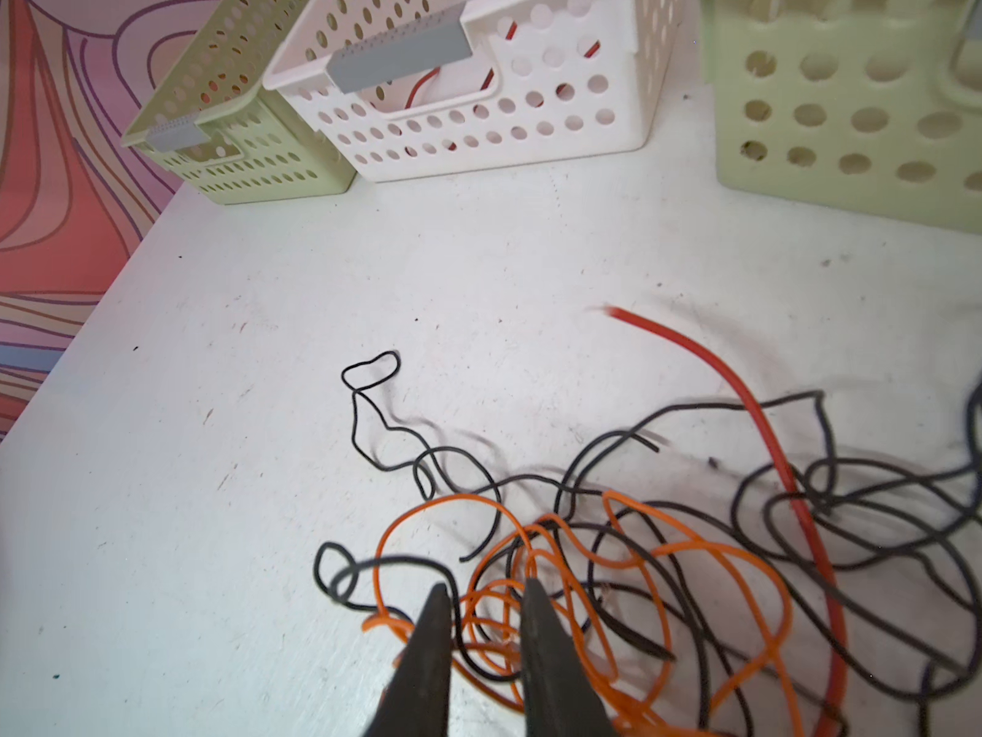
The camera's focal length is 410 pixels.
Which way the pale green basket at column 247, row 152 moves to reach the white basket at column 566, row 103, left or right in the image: right.
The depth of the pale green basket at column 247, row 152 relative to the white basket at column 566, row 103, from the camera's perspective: farther.
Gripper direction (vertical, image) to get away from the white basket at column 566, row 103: down.
